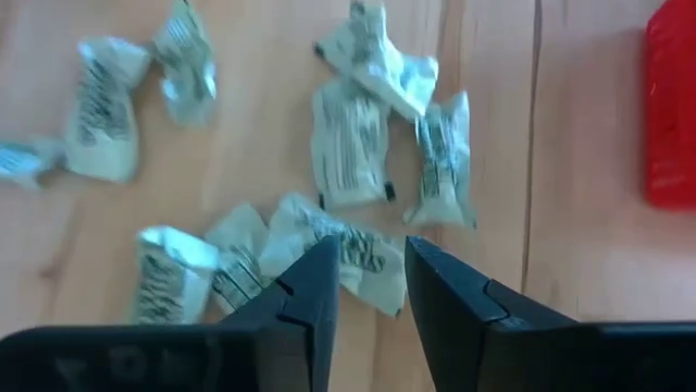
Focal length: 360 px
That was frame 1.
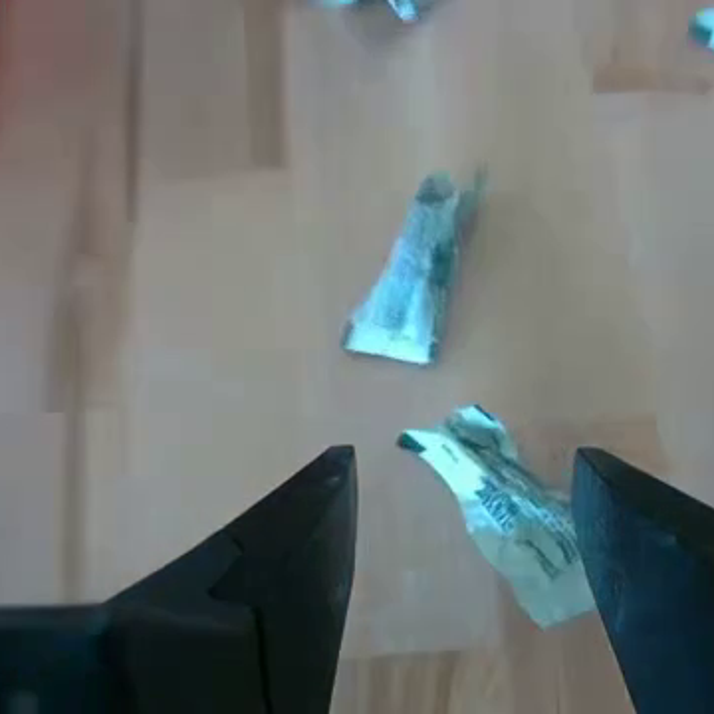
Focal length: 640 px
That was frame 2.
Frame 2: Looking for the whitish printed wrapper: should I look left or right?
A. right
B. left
A.
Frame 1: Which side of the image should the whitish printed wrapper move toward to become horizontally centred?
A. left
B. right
B.
